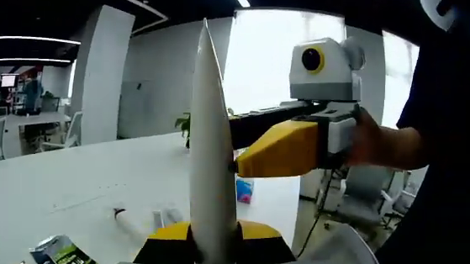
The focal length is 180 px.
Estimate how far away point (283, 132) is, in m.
0.078
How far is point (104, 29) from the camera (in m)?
2.079
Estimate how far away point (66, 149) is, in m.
0.790
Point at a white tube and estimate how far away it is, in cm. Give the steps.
Position in the image: (213, 197)
Opposite edges: (190, 165), (229, 165)
Span in the image = 229 − 190 = 39 px
Physical span ≈ 2.0 cm
Distance from the camera = focal length × physical span ÷ span in the image = 180 × 2.0 ÷ 39 = 9.2 cm
